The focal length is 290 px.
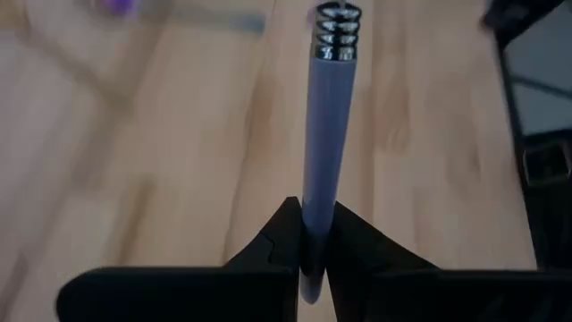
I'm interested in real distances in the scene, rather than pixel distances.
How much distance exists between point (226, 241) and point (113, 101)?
0.545 ft

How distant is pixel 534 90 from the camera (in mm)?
418

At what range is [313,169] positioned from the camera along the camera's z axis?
0.071m

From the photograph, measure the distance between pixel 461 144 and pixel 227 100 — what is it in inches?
10.97

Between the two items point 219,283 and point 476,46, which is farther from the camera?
point 476,46

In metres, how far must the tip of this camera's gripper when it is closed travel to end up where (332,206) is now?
0.032

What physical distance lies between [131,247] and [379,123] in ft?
0.894

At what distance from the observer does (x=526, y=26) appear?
1.959ft

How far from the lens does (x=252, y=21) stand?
1.109 ft

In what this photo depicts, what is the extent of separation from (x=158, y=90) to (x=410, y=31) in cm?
33.7

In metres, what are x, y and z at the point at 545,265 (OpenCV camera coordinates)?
(0.280, 0.110, 0.311)

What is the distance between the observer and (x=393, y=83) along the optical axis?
1.166ft

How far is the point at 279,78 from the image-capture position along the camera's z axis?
1.044 ft

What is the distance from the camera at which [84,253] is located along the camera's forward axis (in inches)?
8.58

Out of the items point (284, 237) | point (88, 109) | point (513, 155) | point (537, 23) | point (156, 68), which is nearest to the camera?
point (284, 237)

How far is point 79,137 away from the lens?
247 millimetres

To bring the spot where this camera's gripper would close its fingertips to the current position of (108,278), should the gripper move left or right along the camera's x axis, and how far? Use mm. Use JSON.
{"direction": "left", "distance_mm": 31}

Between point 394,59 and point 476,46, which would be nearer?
point 394,59

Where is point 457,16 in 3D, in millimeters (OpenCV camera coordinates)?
(257, -224, 435)

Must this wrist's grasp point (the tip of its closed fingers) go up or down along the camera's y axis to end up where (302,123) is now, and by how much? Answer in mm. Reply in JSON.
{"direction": "up", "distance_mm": 61}

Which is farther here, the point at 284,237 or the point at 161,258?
the point at 161,258

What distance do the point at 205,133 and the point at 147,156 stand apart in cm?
5.5

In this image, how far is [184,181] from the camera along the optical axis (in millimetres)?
255

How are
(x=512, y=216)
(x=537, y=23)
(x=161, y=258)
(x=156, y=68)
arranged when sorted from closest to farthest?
(x=161, y=258) → (x=156, y=68) → (x=512, y=216) → (x=537, y=23)

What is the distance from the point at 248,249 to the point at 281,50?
30.6 cm

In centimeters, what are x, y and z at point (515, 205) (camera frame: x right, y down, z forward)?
(26.4, 4.8, 33.2)

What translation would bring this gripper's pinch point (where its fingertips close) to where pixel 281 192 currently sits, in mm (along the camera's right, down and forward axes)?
(-17, 8, 163)
